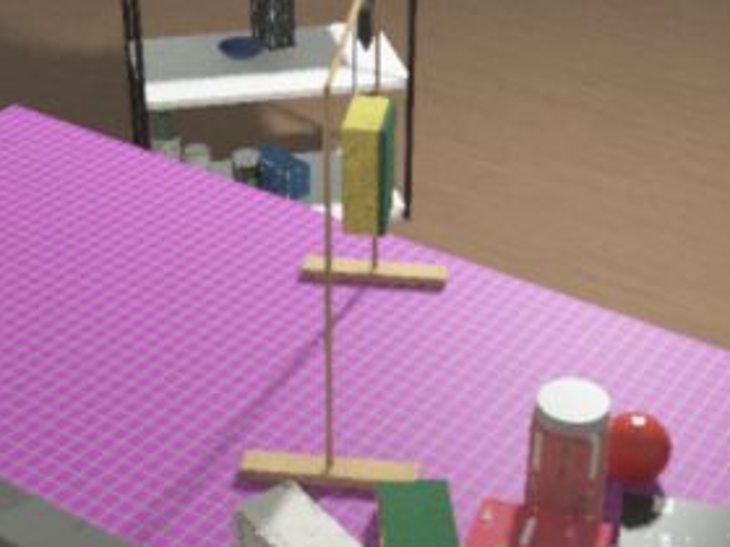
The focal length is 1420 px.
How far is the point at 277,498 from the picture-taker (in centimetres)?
115.9

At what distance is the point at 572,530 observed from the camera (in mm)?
1129

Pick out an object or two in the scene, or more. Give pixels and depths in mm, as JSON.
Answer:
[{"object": "jar", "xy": [569, 449], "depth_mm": 1136}]

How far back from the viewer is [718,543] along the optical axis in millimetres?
1201

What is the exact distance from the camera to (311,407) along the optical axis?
1377mm

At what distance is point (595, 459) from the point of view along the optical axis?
1147 mm

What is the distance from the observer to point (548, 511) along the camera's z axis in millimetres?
1147

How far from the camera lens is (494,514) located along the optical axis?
1144mm

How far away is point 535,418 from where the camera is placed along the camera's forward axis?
1157 mm
